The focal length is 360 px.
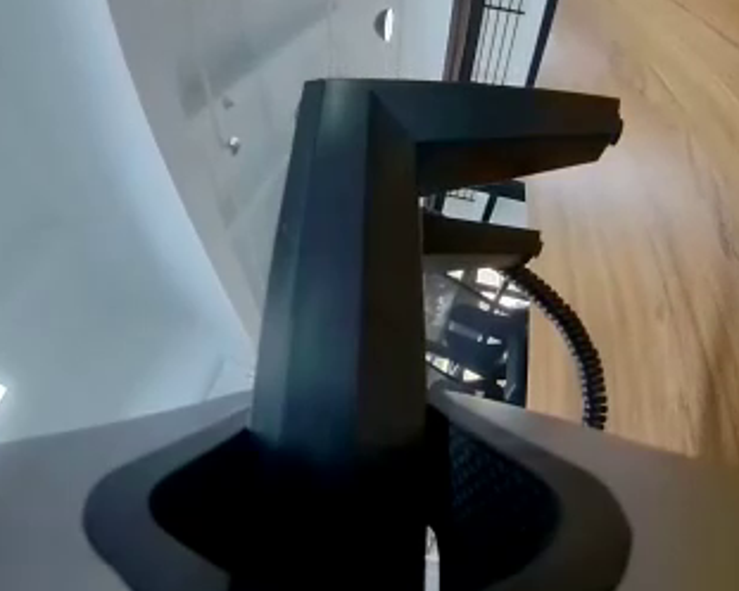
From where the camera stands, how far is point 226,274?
2255 mm

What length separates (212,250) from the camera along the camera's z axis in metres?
2.022

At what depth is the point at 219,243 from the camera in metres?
2.080

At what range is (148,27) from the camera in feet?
3.319

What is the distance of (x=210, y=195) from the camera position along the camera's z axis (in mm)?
1827

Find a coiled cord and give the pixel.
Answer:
[573, 338]
